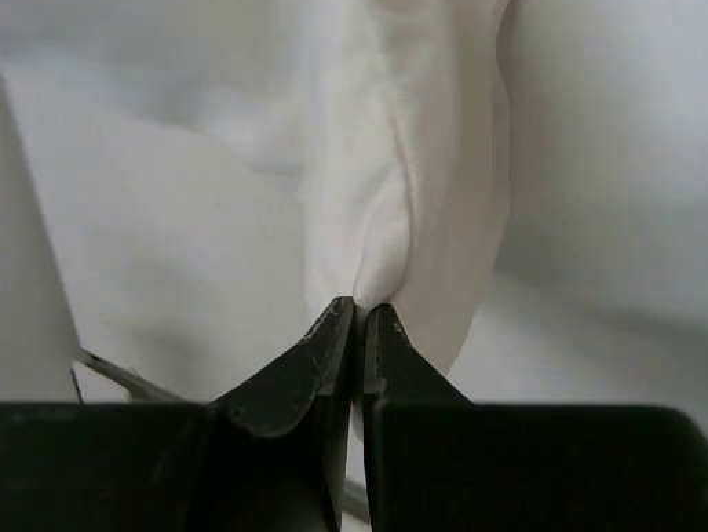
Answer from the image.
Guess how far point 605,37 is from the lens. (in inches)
In this image, the depth of point 605,37 is roughly 7 inches.
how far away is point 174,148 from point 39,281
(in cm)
The straight-line distance between point 39,281 and point 174,148 is 47 centimetres.
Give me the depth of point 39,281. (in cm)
From where the picture was taken, point 39,281 is about 78 centimetres away.
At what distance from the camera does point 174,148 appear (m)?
In camera coordinates, point 174,148 has a depth of 0.43 metres.
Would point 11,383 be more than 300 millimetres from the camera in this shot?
yes
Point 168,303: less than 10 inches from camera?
no
